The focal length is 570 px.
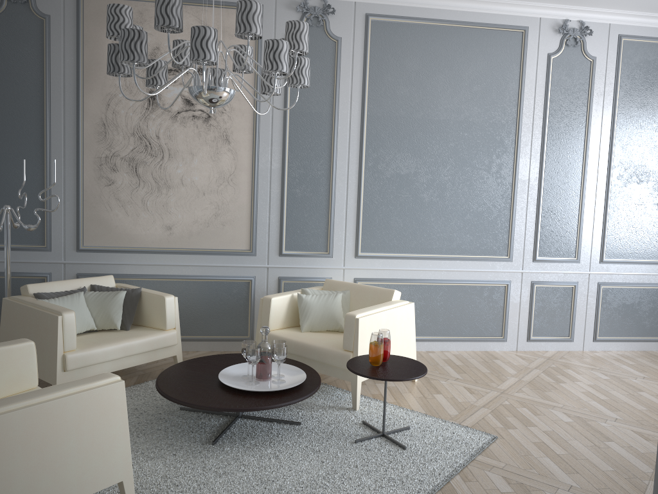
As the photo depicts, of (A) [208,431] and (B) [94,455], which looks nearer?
(B) [94,455]

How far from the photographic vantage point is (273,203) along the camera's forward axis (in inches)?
169

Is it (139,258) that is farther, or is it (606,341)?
(606,341)

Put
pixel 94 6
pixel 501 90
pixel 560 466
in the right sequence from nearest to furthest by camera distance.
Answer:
pixel 560 466, pixel 94 6, pixel 501 90

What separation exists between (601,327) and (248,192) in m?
3.13

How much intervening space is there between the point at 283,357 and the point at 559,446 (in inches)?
58.9

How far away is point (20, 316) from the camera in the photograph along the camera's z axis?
331 centimetres

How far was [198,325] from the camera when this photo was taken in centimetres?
432

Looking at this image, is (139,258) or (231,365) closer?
(231,365)

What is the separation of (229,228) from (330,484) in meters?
2.26

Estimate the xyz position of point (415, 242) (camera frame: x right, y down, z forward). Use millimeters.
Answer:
(680, 40, 4484)

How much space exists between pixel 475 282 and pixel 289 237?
5.05ft

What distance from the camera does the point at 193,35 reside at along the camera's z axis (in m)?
2.36

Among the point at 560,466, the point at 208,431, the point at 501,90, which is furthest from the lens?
the point at 501,90

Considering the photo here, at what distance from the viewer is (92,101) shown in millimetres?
4060

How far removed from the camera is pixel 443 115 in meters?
4.42

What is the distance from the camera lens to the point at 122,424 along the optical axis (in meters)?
2.12

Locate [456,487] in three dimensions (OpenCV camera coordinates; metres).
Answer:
(0.56, 1.10, 2.50)

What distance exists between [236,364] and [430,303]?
1.84 meters

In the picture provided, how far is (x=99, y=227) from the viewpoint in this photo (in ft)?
13.6

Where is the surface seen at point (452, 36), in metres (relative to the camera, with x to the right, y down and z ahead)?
(0.95, -1.53, 4.37)

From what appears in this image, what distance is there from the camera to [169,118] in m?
4.14

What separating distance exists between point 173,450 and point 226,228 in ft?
6.23
